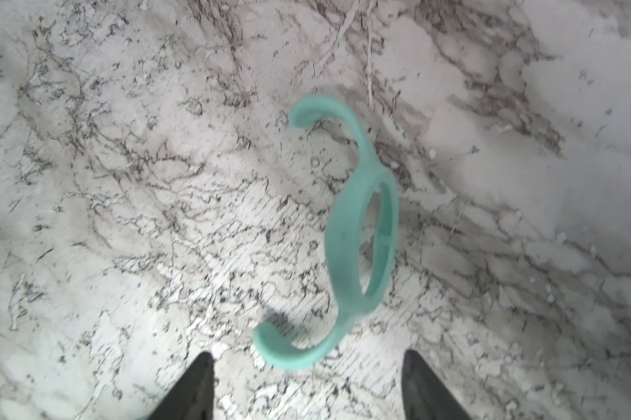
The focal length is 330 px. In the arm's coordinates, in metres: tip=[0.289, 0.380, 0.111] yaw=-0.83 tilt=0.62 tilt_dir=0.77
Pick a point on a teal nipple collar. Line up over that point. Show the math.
Teal nipple collar: pixel (283, 353)
Spot straight below the gripper: (313, 310)
Error right in the picture ≈ -0.016 m
Error up in the picture ≈ -0.018 m
Picture right, in the arm's axes = (cos(yaw), sin(yaw)) = (cos(-0.83), sin(-0.83)) = (0.675, -0.738)
Picture up, in the arm's axes = (-sin(yaw), cos(yaw)) = (0.738, 0.675)
Move = error right × picture right + error up × picture up = -0.016 × (0.675, -0.738) + (-0.018) × (0.738, 0.675) = (-0.024, 0.000) m
Goal = tip + move = (0.289, 0.380) + (-0.024, 0.000) = (0.265, 0.380) m
Distance to move = √((-0.024)² + 0.000²) = 0.024 m
Lined up to begin with (within 0.02 m)? 0.024 ≥ 0.02, so no
